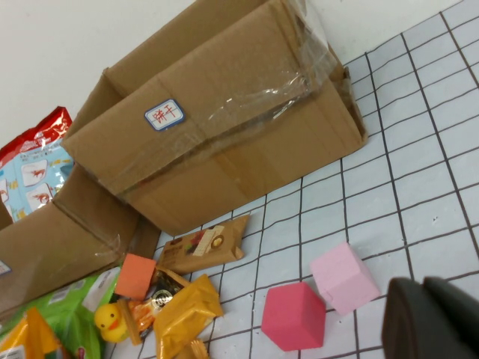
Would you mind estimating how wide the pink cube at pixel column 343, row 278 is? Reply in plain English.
Maybe 4.3 cm.
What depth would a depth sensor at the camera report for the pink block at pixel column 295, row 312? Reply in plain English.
Its depth is about 34.5 cm.
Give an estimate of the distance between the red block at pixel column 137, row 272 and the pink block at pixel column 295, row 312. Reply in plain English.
I'd say 24.5 cm.
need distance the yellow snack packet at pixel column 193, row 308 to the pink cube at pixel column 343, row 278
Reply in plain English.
Looks like 15.4 cm.
